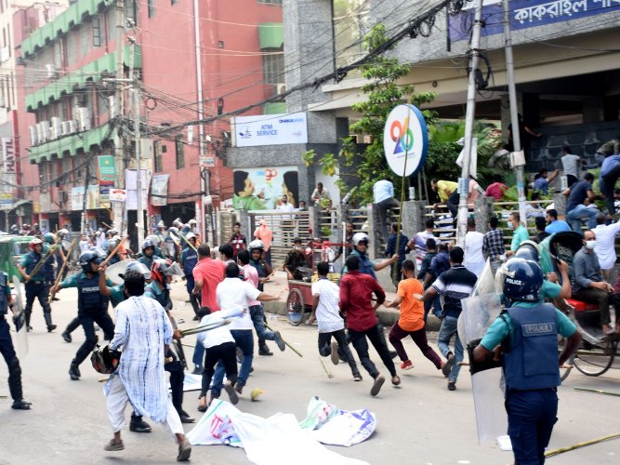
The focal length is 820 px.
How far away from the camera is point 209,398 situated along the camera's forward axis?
9260mm

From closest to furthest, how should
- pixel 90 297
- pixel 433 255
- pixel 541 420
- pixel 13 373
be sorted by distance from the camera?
pixel 541 420, pixel 13 373, pixel 90 297, pixel 433 255

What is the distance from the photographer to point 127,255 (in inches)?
747

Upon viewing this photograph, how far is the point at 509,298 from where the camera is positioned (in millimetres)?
5080

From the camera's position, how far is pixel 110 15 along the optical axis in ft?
142

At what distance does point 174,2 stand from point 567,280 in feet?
105

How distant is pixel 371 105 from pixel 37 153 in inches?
1469

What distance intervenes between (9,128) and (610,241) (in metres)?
47.8

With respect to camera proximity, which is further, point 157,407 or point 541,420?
point 157,407

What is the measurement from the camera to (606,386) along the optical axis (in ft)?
31.9

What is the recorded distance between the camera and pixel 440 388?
9865 millimetres

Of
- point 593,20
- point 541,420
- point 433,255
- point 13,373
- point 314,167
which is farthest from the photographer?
point 314,167

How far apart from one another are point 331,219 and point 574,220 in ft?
26.1

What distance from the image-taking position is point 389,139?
52.7 ft

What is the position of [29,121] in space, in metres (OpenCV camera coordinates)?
(-19.21, -7.60, 56.38)

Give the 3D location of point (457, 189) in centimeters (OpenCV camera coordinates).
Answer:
(312, -91, 1740)

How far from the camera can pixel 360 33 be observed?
2600cm

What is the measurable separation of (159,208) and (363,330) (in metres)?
32.7

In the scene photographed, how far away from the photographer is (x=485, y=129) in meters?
22.8

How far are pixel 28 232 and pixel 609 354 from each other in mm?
33957

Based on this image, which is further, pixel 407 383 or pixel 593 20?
pixel 593 20

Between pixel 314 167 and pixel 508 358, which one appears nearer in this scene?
pixel 508 358

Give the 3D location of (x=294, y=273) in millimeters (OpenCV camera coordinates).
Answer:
(-315, 824, 16407)
